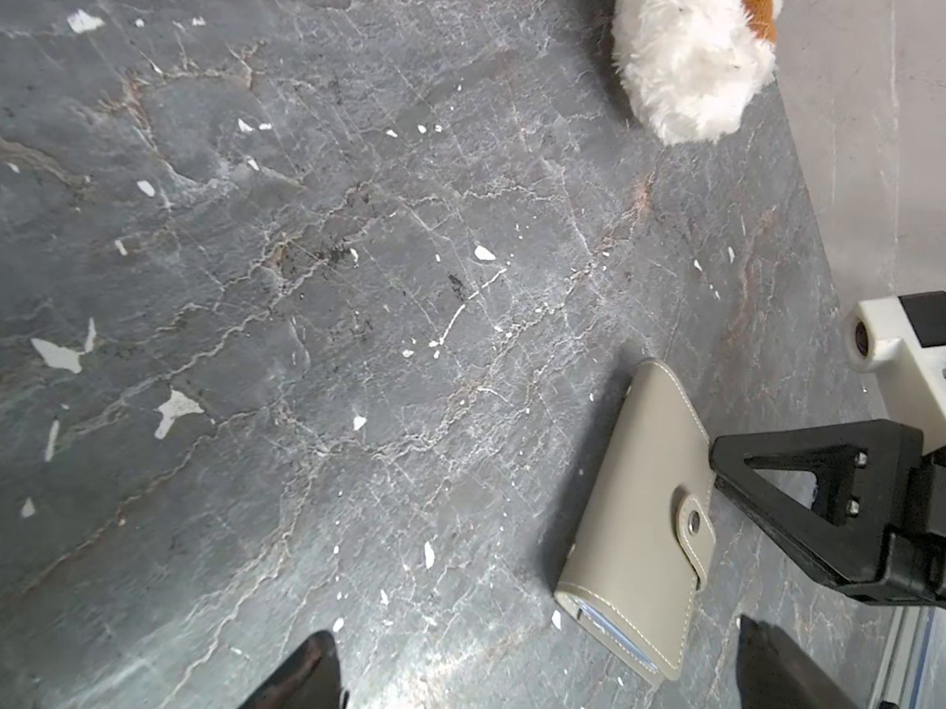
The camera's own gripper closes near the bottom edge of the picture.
To be in line with the card holder seen at (628,501), the fingertips should slide 0.033 m right.
Moving straight along its axis, the tool tip reaches the level of the card holder seen at (628,501) after 0.106 m.
